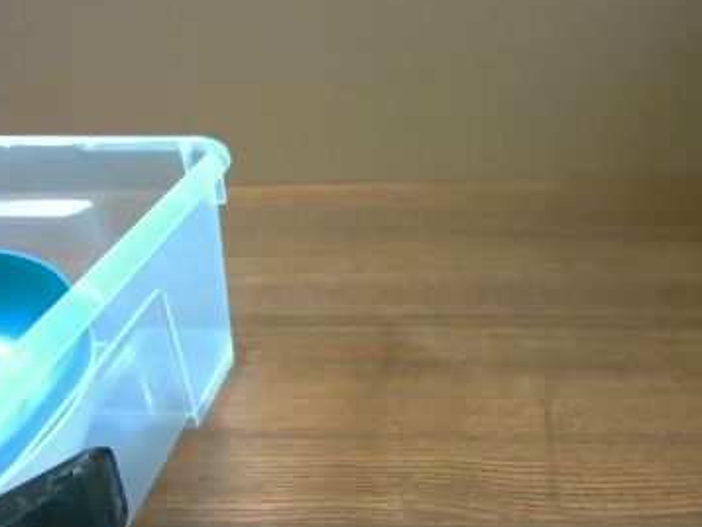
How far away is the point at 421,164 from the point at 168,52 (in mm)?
249

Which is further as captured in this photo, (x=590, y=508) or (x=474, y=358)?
(x=474, y=358)

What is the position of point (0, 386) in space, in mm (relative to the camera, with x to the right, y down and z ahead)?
(-88, 31, 177)

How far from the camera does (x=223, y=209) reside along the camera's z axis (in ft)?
2.002

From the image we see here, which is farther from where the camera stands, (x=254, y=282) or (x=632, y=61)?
(x=632, y=61)

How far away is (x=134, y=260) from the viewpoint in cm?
25.0

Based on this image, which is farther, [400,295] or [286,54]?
[286,54]

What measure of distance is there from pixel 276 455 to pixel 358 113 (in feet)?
1.154

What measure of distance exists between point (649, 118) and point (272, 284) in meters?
0.377

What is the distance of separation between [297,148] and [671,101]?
355 mm

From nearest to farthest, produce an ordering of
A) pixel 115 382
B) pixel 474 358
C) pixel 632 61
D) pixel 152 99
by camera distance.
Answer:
pixel 115 382
pixel 474 358
pixel 632 61
pixel 152 99

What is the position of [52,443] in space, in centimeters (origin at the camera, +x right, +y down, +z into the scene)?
(-9.8, 6.0, 23.0)

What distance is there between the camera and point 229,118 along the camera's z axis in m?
0.617

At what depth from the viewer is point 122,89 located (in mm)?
614

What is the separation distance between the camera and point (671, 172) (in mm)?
588

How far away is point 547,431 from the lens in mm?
335

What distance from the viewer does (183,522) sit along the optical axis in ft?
1.038

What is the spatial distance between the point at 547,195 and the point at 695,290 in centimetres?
18.0

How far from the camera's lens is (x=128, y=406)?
0.291m

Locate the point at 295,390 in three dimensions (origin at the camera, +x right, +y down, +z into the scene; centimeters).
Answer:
(-3.1, 7.5, 38.7)

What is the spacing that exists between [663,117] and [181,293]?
0.466m

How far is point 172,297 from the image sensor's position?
32.0cm

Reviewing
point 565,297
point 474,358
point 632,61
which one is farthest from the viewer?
point 632,61
